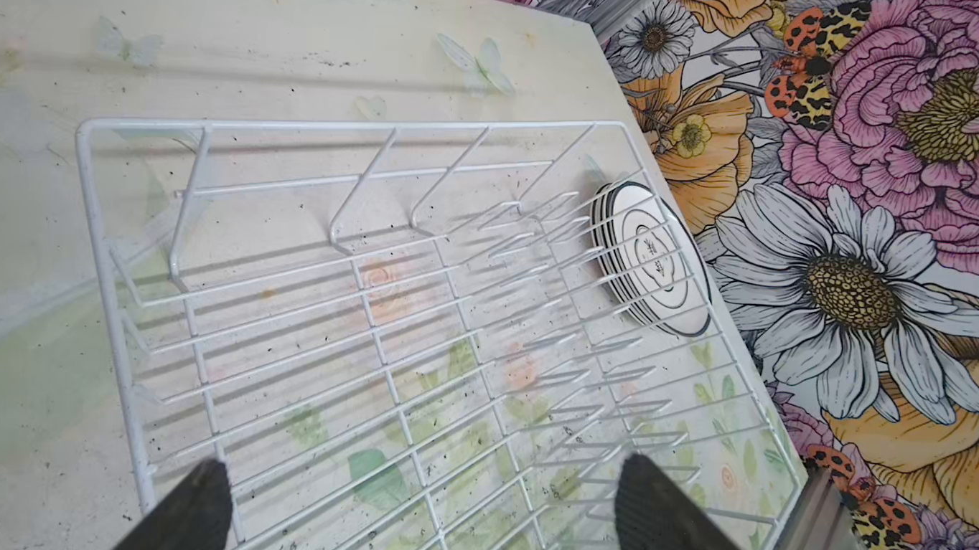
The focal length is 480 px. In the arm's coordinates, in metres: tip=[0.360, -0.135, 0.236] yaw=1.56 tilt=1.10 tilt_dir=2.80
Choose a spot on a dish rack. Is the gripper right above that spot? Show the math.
Dish rack: pixel (375, 334)
Spot straight below the gripper: (190, 515)
Offset right in the picture: about 0.099 m
Offset up in the picture: about 0.106 m
Picture right, in the arm's axes = (cos(yaw), sin(yaw)) = (cos(1.56), sin(1.56)) = (0.011, 1.000)
Picture up, in the arm's axes = (-sin(yaw), cos(yaw)) = (-1.000, 0.011)
Move = offset right * picture right + offset up * picture up = 0.099 * (0.011, 1.000) + 0.106 * (-1.000, 0.011) = (-0.105, 0.100) m
Target = tip + move = (0.360, -0.135) + (-0.105, 0.100) = (0.255, -0.035) m
Distance to move = sqrt((-0.105)^2 + 0.100^2) = 0.145 m
Lined up (within 0.02 m)? 0.145 >= 0.02, so no
